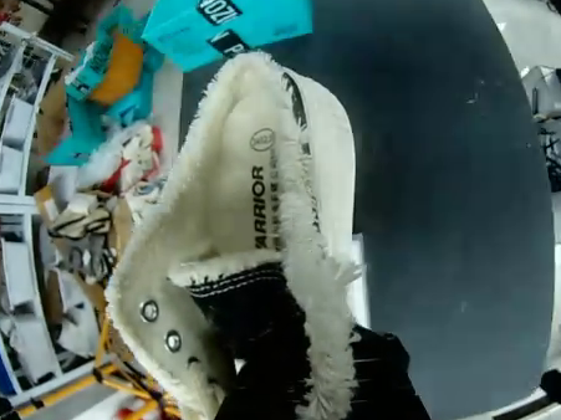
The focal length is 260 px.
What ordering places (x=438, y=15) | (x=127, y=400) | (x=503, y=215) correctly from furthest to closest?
1. (x=127, y=400)
2. (x=438, y=15)
3. (x=503, y=215)

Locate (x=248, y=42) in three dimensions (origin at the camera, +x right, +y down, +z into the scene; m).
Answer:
(-0.074, -0.323, 0.435)

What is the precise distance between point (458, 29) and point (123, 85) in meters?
1.682

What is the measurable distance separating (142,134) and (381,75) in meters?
1.528

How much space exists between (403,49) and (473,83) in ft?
0.452

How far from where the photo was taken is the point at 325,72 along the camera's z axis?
0.410 metres

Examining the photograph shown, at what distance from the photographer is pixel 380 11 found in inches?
14.99

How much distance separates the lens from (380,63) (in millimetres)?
379

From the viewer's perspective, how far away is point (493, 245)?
0.307m

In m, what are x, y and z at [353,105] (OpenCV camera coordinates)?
(0.114, -0.172, 0.391)

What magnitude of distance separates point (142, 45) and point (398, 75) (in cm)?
179.7

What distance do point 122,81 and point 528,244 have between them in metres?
1.875

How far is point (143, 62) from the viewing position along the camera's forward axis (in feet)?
4.667

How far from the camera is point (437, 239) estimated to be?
13.40 inches

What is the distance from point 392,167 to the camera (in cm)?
36.8

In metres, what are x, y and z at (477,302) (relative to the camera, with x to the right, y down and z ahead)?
(0.304, 0.146, 0.310)

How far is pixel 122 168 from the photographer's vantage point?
1.453 m

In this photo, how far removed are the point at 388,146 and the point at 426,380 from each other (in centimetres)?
40.1

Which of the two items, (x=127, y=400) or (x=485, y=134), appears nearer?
(x=485, y=134)

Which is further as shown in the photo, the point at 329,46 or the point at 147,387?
the point at 147,387

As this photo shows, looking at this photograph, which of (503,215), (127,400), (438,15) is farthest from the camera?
(127,400)

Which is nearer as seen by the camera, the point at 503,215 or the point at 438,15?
the point at 503,215

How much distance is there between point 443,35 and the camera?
339 mm
